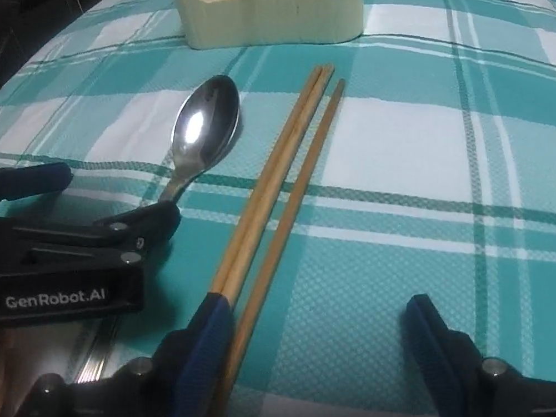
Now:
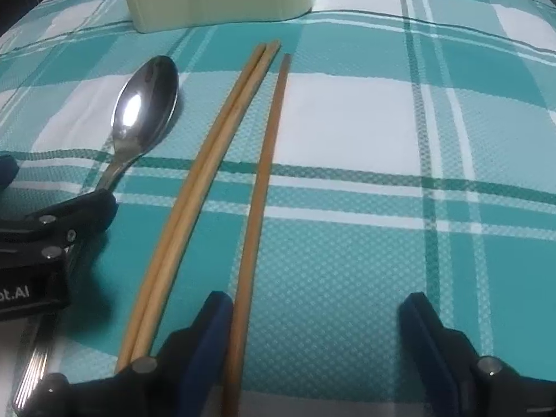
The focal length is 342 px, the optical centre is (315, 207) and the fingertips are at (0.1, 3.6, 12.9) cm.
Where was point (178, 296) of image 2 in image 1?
[242, 308]
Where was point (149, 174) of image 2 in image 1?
[210, 191]
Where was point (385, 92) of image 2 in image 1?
[437, 118]
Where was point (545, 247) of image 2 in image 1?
out of view
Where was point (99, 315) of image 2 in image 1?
[161, 322]
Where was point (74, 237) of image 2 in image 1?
[142, 245]
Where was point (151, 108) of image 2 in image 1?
[213, 126]
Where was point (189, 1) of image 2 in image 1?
[243, 21]
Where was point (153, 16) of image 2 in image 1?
[207, 33]
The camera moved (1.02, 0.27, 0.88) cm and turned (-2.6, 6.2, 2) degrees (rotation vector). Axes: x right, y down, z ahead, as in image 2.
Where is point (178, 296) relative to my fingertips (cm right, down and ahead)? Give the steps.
Same point in image 1: (242, 308)
Lens distortion: too large to triangulate
Depth by eye ≈ 12.4 cm
Right of the camera ≈ -5.4 cm
Down from the camera ≈ 3.5 cm
Offset = (right, down, depth) - fingertips = (-5.4, 3.5, 12.4) - (0.1, 3.6, 12.9) = (-5.5, -0.1, -0.5) cm
Is that point where the fingertips would close? no
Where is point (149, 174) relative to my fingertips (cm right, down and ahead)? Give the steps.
Same point in image 1: (210, 191)
Lens distortion: too large to triangulate
Depth by eye ≈ 15.7 cm
Right of the camera ≈ -8.4 cm
Down from the camera ≈ -1.7 cm
Offset = (right, down, depth) - fingertips = (-8.4, -1.7, 15.7) - (0.1, 3.6, 12.9) = (-8.5, -5.3, 2.8) cm
Is that point where the fingertips would close? no
